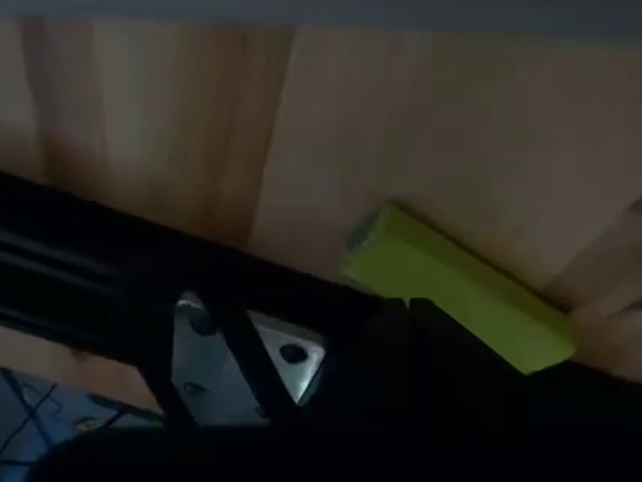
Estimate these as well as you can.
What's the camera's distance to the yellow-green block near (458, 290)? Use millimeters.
138 millimeters
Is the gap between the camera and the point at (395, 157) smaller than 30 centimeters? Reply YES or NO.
YES
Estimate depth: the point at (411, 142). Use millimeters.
119 millimeters
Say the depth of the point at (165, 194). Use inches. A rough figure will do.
6 inches
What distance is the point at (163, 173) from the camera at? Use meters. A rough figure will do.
0.15 meters
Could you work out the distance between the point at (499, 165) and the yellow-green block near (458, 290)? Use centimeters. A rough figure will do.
4 centimeters
